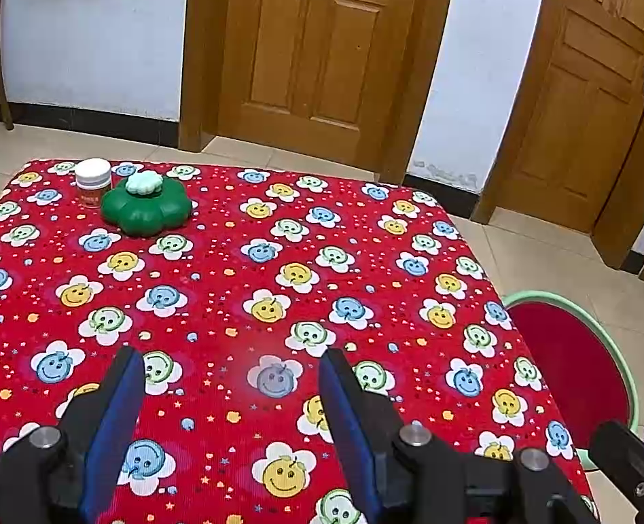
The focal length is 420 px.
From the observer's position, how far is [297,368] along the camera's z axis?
0.300 m

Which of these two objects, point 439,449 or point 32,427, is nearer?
point 439,449

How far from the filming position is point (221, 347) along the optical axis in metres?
0.298

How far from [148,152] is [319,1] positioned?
99.0cm

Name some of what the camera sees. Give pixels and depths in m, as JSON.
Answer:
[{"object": "white-lidded jar", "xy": [94, 179], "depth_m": 0.378}, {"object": "red smiley tablecloth", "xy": [215, 289], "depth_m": 0.346}, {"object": "green flower-shaped container", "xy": [145, 204], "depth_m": 0.381}]

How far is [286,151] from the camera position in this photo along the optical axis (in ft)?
6.181

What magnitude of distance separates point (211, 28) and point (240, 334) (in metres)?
1.577

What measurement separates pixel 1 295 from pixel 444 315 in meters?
0.397

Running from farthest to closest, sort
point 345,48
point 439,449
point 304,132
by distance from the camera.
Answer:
point 304,132, point 345,48, point 439,449

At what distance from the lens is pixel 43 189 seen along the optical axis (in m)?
0.402

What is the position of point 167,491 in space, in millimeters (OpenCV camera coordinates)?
(-83, 135, 205)

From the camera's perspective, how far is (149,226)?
1.228 feet

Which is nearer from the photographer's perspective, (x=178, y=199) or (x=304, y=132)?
(x=178, y=199)

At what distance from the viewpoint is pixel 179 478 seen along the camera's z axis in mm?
213

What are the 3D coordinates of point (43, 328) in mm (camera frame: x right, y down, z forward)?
(-210, 54, 266)

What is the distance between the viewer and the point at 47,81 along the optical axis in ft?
5.053

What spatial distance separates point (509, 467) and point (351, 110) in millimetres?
1824

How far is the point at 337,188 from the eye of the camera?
0.535m
